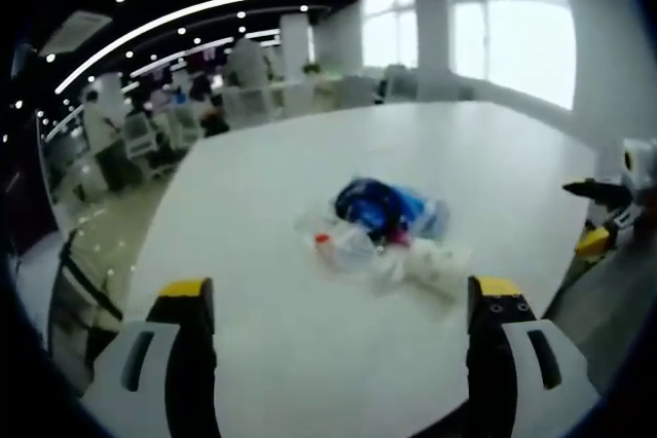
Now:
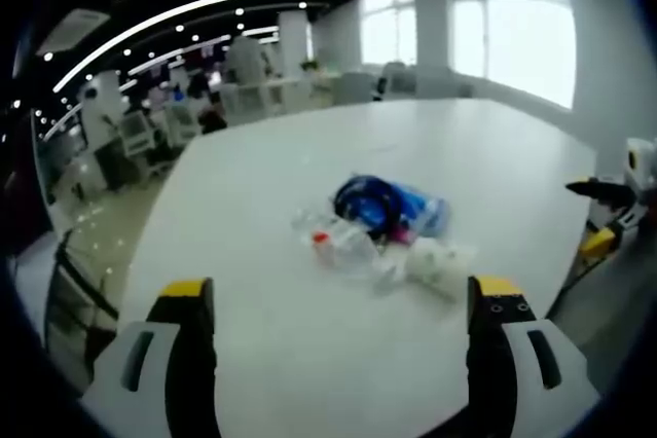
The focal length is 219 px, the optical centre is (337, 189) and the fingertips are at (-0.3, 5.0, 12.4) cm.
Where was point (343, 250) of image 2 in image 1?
[343, 250]
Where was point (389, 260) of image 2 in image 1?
[388, 261]
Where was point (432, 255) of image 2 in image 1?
[430, 255]
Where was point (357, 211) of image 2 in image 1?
[357, 213]
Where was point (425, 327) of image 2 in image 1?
[423, 327]
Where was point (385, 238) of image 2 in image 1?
[384, 239]
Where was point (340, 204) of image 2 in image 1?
[341, 206]
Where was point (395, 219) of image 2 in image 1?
[394, 221]
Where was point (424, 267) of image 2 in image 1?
[422, 267]
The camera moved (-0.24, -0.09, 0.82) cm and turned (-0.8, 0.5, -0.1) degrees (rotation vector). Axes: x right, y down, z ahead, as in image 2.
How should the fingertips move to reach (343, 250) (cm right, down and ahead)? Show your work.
Match in image 1: (343, 250)
Lens distortion: small
With the camera's turn undone = (343, 250) rotated by (0.8, -0.5, 0.1) degrees = (341, 247)
Disparity in y = 247 − 250 = -3 px, too small to triangulate
Estimated depth ≈ 27.1 cm
Right of the camera ≈ 0.7 cm
Down from the camera ≈ 7.7 cm
From the fingertips = (right, down, depth) − fingertips = (0.7, 7.7, 27.1) − (-0.3, 5.0, 12.4) = (1.0, 2.7, 14.7) cm
If I closed now, would that point be between the fingertips? no
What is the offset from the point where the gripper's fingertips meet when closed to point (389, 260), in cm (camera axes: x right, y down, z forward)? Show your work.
Match in image 1: (388, 261)
Lens distortion: small
With the camera's turn undone = (388, 261) rotated by (0.8, -0.5, 0.1) degrees = (386, 258)
Disparity in x = 386 − 389 = -3 px, too small to triangulate
Estimated depth ≈ 25.7 cm
Right of the camera ≈ 6.4 cm
Down from the camera ≈ 8.9 cm
From the fingertips = (right, down, depth) − fingertips = (6.4, 8.9, 25.7) − (-0.3, 5.0, 12.4) = (6.7, 3.9, 13.3) cm
If I closed now, would that point be between the fingertips? no
